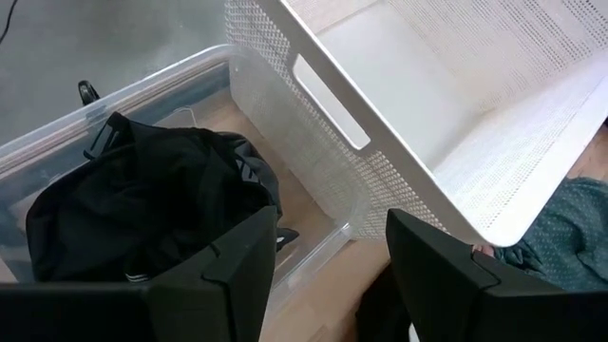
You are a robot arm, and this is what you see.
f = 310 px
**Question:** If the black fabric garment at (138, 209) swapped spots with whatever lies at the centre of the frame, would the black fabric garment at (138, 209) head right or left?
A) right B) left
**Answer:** A) right

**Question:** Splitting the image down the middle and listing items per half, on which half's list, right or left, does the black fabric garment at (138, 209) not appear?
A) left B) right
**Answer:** B) right

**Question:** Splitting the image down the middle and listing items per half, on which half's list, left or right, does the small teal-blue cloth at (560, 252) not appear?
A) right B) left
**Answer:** B) left

